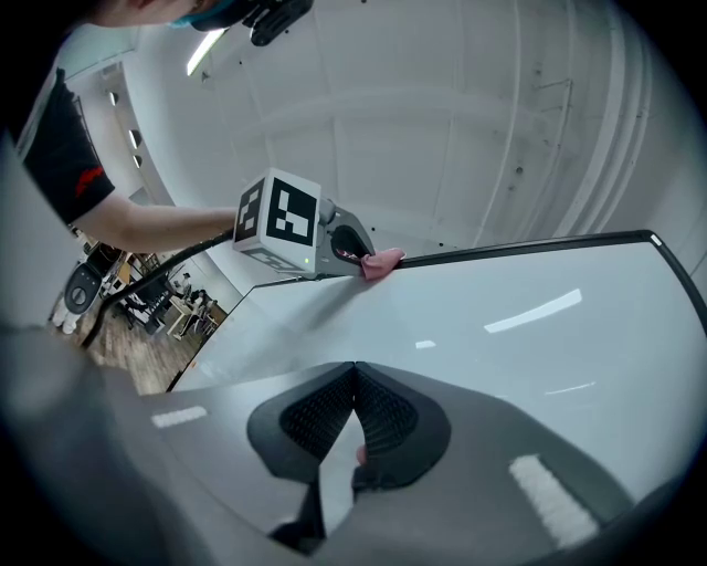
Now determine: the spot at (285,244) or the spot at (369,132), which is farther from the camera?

The spot at (369,132)

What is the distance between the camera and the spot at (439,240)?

2.23 metres

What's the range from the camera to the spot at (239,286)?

4.34 metres

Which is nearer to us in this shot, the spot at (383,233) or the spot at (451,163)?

The spot at (451,163)

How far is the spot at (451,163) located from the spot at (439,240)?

1.05 metres

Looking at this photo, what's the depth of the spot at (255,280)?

4.59 metres

